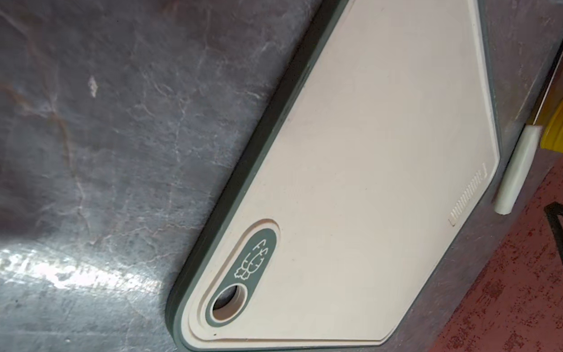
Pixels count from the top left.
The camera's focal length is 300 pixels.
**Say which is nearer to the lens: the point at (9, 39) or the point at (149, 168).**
The point at (9, 39)

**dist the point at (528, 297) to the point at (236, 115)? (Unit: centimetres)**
86.0 cm

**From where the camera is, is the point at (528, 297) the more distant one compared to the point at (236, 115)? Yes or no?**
Yes

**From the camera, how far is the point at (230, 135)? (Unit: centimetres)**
14.7 cm

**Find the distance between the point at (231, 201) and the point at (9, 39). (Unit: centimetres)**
10.2 cm

